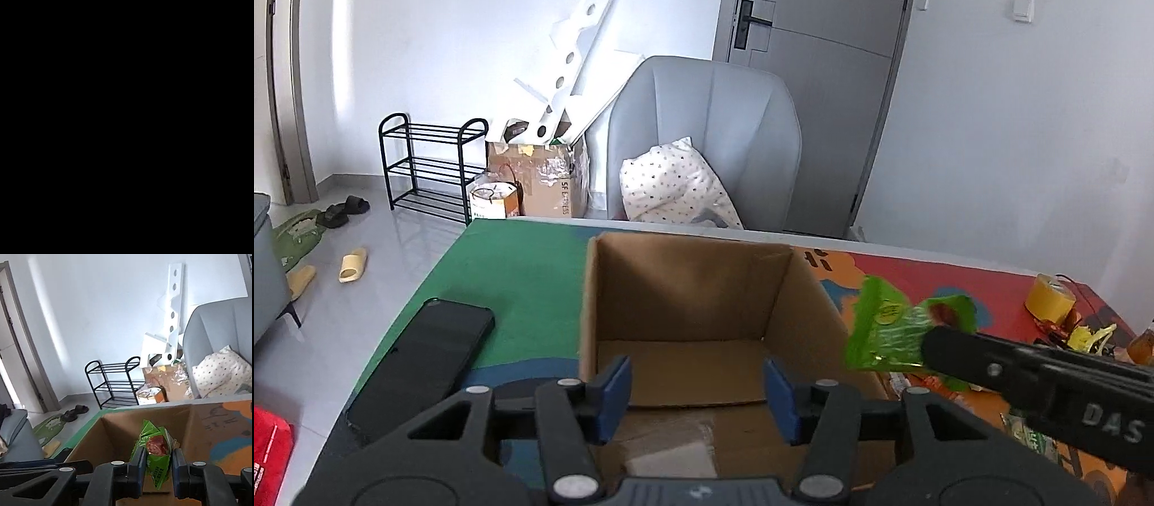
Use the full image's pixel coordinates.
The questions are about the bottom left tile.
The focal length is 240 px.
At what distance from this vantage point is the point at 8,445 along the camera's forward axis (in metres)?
1.504

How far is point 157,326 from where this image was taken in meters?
2.091

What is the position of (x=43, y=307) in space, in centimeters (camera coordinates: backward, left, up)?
(-272.7, 103.9, 88.7)

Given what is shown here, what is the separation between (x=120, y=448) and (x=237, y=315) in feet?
2.797

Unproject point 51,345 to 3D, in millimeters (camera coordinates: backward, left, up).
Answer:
(-2899, 942, 435)

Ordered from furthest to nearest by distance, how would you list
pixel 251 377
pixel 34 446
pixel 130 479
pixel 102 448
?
pixel 34 446, pixel 251 377, pixel 102 448, pixel 130 479

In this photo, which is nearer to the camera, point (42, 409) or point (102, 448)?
point (102, 448)

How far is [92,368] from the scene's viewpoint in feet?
8.391

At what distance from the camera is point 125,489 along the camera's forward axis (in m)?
0.093

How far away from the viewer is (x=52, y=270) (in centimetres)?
242.9

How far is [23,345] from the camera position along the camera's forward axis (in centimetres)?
283.0

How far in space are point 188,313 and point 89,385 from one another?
5.019 ft

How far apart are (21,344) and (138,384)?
1.707 metres

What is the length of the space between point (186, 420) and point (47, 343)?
2823 millimetres

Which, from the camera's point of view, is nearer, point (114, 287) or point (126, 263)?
point (126, 263)

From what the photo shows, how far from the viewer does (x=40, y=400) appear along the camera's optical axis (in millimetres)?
3100

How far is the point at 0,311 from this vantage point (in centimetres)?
275.9
